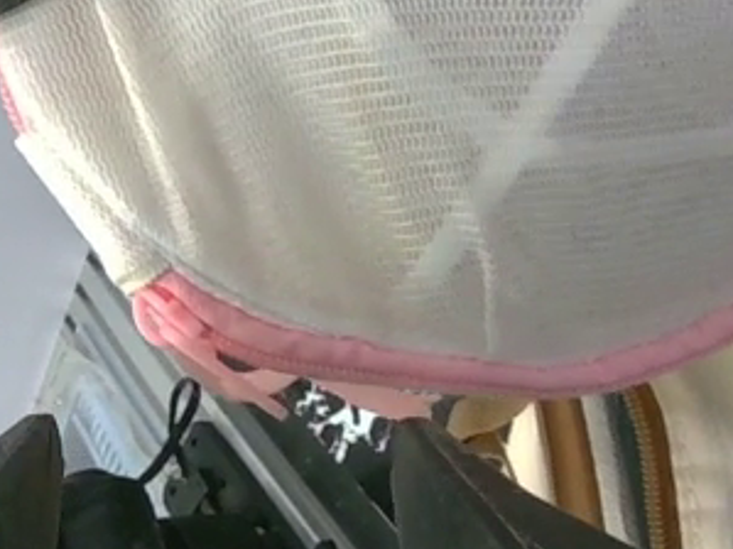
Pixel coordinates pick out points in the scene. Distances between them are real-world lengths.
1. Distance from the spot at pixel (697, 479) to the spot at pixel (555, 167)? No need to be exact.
118 mm.
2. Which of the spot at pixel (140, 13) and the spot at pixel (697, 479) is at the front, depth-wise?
The spot at pixel (140, 13).
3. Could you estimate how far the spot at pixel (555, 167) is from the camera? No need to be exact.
116 mm.
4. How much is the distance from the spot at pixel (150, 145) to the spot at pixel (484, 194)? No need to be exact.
40 mm.
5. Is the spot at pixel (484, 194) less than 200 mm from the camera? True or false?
True.
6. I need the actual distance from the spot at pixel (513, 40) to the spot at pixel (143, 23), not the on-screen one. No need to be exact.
42 mm.
